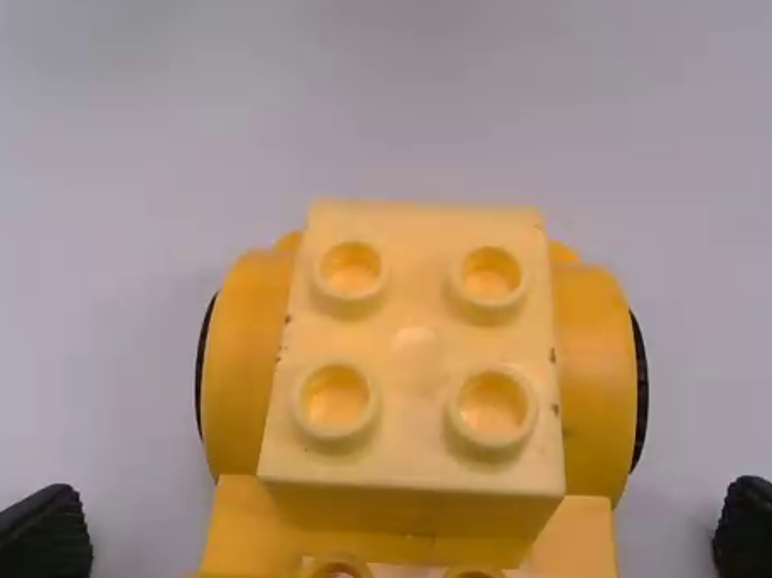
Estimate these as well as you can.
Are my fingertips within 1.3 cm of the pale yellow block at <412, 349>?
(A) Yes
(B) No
B
